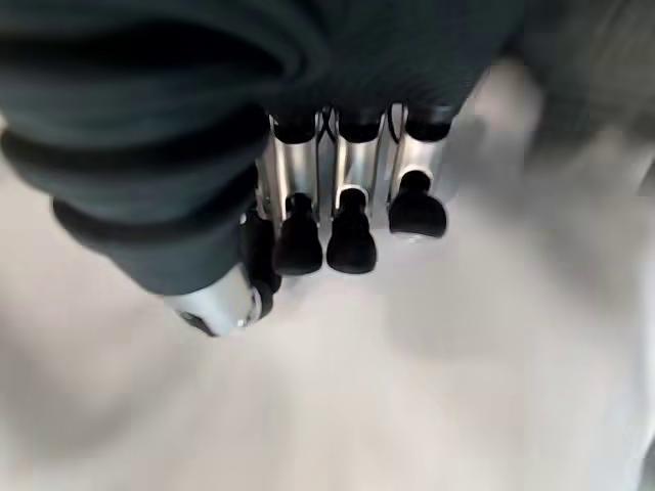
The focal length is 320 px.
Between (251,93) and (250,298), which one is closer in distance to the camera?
(251,93)

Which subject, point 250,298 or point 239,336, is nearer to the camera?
point 250,298

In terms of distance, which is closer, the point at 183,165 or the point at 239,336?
the point at 183,165

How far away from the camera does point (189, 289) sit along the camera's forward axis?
72 millimetres

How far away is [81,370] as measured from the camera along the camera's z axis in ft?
0.461

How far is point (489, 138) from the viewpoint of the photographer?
0.173m

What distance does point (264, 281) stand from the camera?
0.116 meters

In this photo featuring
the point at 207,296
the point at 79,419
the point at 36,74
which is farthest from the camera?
the point at 79,419

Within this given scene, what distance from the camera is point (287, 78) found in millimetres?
53

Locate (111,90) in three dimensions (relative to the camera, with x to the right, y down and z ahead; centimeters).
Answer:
(-2.4, -2.0, 3.8)

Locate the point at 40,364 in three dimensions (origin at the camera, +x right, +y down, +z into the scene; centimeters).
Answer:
(-11.8, 4.5, 14.0)

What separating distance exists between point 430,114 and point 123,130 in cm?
7.9

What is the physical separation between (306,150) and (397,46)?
0.139 ft

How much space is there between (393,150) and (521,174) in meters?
0.101

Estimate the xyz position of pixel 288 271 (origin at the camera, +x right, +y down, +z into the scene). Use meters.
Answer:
(-0.007, 0.003, 0.102)

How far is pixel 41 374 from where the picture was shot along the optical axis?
0.458ft

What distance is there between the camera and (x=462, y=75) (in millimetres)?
75

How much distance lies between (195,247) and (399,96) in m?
0.060

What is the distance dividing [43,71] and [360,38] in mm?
48

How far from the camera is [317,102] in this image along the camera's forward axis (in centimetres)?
7.3

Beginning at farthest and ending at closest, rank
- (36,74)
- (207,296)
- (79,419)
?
(79,419) → (207,296) → (36,74)

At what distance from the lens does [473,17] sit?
0.199ft

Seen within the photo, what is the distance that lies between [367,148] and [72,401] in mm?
157
